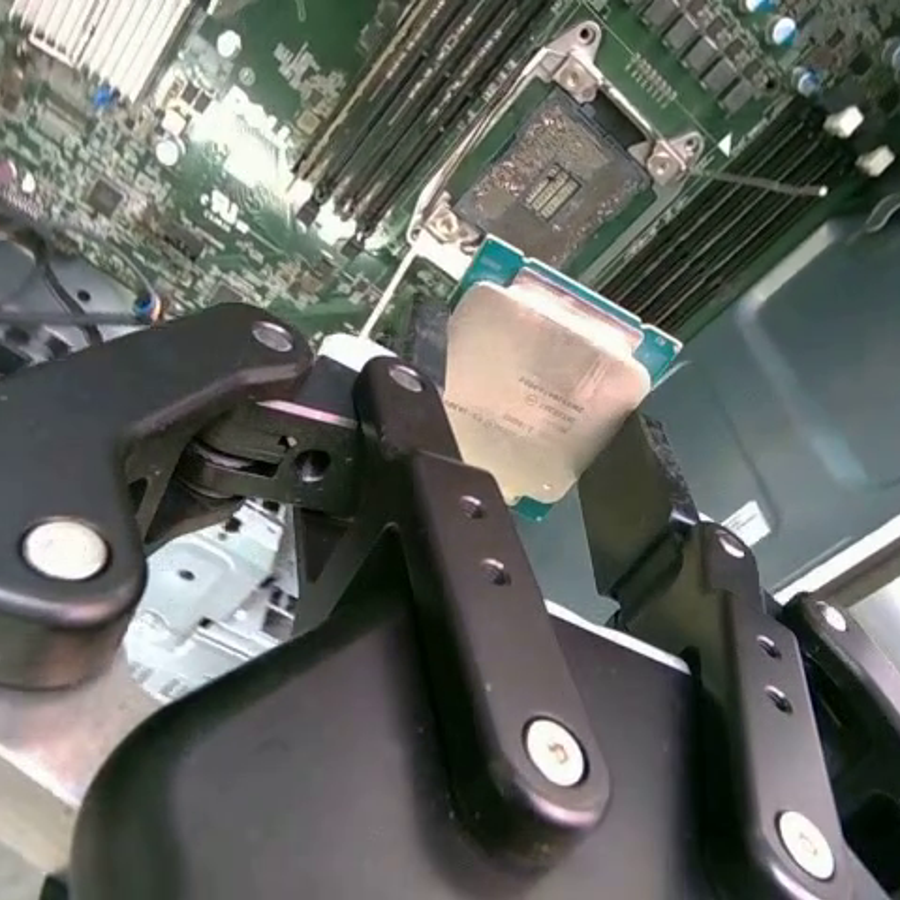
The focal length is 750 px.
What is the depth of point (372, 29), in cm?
25.4
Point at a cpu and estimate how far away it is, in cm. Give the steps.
Pixel: (538, 384)
Opposite edges: (446, 336), (613, 434)
Span in the image = sqrt((613 - 446)**2 + (434 - 336)**2) = 194 px
Physical span ~ 4.0 cm
Depth = focal length * physical span / span in the image = 750 * 4.0 / 194 = 15.5 cm
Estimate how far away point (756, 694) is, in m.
0.084
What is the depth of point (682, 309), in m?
0.314
